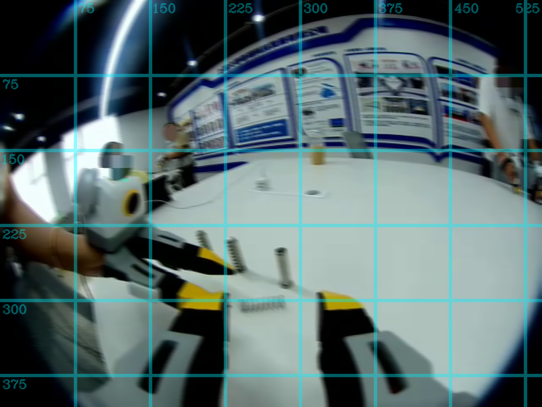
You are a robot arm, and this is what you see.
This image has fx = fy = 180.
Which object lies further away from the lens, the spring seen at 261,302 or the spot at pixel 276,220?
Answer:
The spot at pixel 276,220
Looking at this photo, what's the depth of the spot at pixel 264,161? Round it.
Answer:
Around 1.21 m
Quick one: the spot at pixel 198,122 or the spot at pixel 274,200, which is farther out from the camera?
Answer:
The spot at pixel 198,122
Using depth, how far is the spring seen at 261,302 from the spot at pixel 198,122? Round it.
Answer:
Around 3.95 m
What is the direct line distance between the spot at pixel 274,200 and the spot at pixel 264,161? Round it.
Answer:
Around 0.77 m
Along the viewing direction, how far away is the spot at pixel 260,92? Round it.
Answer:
Around 2.21 m
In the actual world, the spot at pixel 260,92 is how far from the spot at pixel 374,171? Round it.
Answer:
Around 2.29 m
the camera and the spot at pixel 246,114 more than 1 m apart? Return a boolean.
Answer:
True
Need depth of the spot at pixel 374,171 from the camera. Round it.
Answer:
Around 0.64 m
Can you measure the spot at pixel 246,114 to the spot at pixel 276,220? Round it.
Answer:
Around 2.67 m
